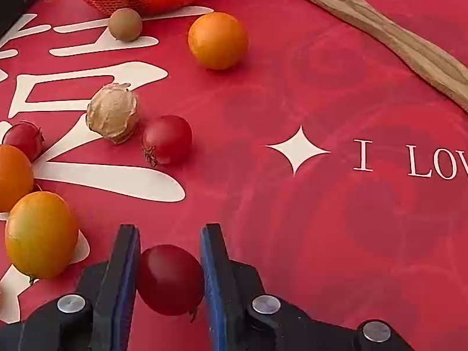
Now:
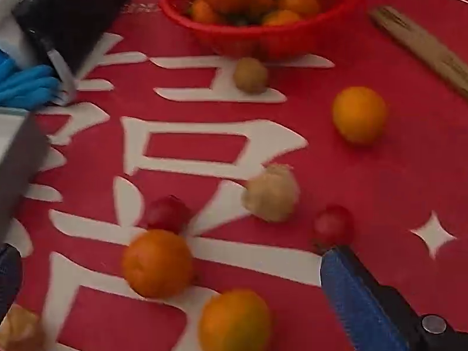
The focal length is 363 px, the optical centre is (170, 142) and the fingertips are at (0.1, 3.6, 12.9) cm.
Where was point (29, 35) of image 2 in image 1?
out of view
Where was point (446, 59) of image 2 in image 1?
out of view
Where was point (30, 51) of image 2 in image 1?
out of view
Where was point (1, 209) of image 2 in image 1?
out of view
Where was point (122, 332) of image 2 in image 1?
out of view
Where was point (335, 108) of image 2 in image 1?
[190, 36]
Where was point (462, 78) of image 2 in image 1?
[348, 6]
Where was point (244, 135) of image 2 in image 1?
[112, 75]
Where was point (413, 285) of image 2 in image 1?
[264, 202]
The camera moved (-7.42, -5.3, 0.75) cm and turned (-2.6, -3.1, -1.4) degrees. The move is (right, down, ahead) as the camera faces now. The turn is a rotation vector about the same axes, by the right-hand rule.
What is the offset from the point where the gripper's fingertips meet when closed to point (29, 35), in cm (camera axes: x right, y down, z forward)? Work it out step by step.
In image 1: out of view, so can't triangulate
Depth ≈ 29.3 cm
Right of the camera ≈ -12.4 cm
Down from the camera ≈ -9.5 cm
Offset = (right, down, depth) - fingertips = (-12.4, -9.5, 29.3) - (0.1, 3.6, 12.9) = (-12.5, -13.1, 16.4) cm
If I closed now, would that point be between the fingertips? no
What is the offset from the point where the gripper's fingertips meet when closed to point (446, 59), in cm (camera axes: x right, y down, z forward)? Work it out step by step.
In image 1: out of view, so can't triangulate
Depth ≈ 21.2 cm
Right of the camera ≈ 21.1 cm
Down from the camera ≈ -6.3 cm
Offset = (right, down, depth) - fingertips = (21.1, -6.3, 21.2) - (0.1, 3.6, 12.9) = (21.0, -9.9, 8.3) cm
If I closed now, would that point be between the fingertips? no
